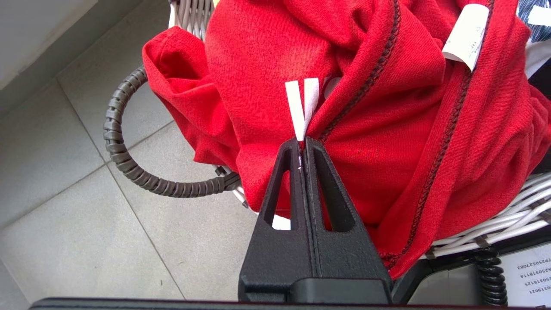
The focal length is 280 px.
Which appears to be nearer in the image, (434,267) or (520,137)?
(520,137)

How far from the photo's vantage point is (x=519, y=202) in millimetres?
205

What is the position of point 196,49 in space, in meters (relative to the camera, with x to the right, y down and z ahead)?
(-0.059, -0.083, 0.215)

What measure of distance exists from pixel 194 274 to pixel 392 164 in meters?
0.706

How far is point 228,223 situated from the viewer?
0.654m

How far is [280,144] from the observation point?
0.434ft

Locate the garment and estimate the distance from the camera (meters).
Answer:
(387, 142), 0.128 meters

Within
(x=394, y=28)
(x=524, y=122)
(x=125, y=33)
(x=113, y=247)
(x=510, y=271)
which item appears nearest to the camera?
(x=394, y=28)

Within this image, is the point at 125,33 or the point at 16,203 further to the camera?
the point at 16,203

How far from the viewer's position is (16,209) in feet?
2.758

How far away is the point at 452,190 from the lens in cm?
12.9

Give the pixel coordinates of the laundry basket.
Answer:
(508, 224)

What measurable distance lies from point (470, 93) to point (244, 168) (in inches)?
4.27

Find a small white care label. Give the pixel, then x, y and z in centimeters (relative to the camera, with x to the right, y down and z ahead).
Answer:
(467,37), at (8.4, -5.2, 11.9)

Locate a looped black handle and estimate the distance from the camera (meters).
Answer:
(129, 163), 0.202 meters

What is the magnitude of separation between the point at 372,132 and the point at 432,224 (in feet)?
0.175

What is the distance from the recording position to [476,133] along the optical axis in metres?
0.128

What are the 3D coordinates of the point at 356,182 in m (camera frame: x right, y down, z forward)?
(0.040, 0.012, 0.135)

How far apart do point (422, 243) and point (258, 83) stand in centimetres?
11.1

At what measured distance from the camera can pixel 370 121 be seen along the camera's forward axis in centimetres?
12.2

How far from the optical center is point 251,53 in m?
0.126
